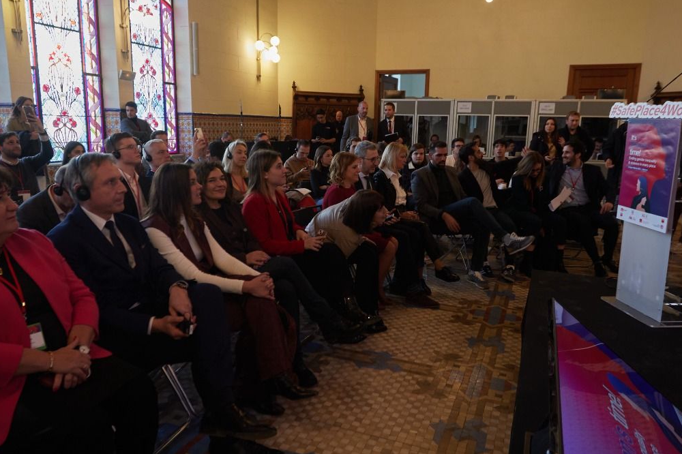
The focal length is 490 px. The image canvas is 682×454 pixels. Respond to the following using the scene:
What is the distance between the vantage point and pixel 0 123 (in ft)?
20.2

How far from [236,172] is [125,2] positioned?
19.2 ft

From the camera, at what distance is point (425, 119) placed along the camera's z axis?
393 inches

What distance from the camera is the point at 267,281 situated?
2.43 meters

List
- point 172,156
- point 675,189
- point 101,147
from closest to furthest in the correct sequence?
point 675,189 < point 101,147 < point 172,156

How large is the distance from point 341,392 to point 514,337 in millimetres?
1358

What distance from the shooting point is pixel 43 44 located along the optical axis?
681cm

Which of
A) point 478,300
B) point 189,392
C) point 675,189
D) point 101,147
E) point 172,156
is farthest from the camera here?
point 172,156

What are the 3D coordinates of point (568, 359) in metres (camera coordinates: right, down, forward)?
(0.51, 0.29, 1.09)

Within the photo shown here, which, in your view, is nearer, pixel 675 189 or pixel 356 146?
pixel 675 189

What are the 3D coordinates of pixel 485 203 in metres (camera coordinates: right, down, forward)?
(1.47, -0.24, 4.93)

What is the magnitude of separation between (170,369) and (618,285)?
2.31 m

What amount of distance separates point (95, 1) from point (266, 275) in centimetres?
723

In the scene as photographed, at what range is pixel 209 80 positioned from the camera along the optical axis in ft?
32.0

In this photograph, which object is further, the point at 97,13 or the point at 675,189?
the point at 97,13

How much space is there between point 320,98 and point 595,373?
38.2 ft

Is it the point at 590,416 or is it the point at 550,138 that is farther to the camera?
the point at 550,138

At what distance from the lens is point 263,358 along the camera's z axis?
2.38 meters

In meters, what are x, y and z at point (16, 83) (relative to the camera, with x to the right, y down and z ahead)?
(-4.12, -1.83, 6.15)

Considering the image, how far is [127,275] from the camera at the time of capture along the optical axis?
2.16 m

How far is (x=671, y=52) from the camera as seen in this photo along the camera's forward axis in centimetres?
974

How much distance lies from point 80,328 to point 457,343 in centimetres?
225

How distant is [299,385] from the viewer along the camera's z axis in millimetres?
2633
